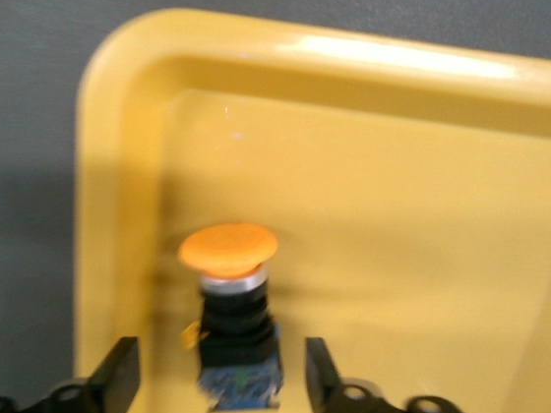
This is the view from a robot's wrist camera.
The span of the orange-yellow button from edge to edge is 1.5 in.
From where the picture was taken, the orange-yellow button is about 5.7 in away.
